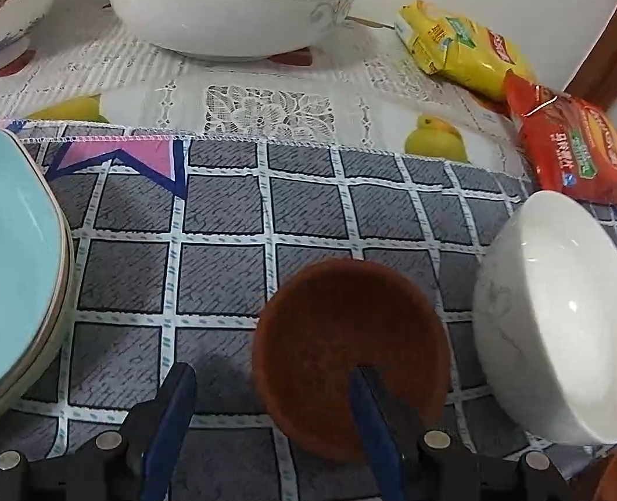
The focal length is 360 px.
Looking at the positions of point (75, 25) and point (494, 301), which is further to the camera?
point (75, 25)

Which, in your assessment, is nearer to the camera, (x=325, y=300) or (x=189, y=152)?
(x=325, y=300)

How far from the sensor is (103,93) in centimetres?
18.3

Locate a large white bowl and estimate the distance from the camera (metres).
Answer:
(233, 11), 0.172 metres

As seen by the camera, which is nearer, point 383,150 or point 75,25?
point 383,150

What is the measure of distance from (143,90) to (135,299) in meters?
0.138

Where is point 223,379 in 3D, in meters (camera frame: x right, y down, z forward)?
(-0.032, 0.049, 0.127)

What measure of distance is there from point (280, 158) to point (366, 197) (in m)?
0.050

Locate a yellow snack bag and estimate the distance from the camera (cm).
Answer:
[460,49], 26.9 cm

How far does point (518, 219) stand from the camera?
128 mm

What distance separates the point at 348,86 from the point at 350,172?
0.099 meters

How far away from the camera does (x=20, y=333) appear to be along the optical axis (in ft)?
0.327

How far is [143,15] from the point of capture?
17.2cm

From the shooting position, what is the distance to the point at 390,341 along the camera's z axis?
0.131m

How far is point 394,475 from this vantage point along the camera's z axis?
0.066 metres

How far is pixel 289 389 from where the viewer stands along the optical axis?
0.112 metres

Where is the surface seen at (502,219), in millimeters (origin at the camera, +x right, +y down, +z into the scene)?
(130, -23, 214)

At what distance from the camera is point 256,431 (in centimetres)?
11.8

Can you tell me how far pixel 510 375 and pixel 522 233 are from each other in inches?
2.15
